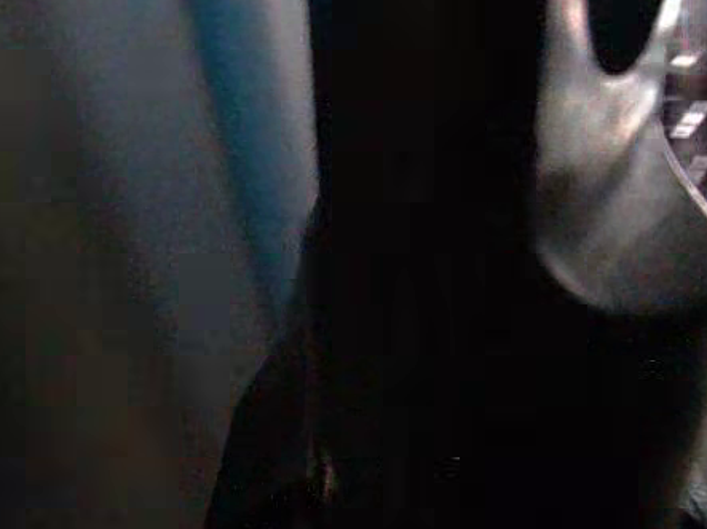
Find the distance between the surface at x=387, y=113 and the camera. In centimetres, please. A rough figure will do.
6 centimetres, roughly.

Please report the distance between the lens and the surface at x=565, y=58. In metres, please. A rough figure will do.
Roughly 0.06 metres.

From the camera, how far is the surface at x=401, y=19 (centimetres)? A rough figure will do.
Approximately 6 centimetres.

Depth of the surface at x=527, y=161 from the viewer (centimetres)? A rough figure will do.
Maybe 6 centimetres.

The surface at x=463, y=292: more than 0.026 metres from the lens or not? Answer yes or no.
yes

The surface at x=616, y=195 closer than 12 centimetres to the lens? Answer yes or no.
yes

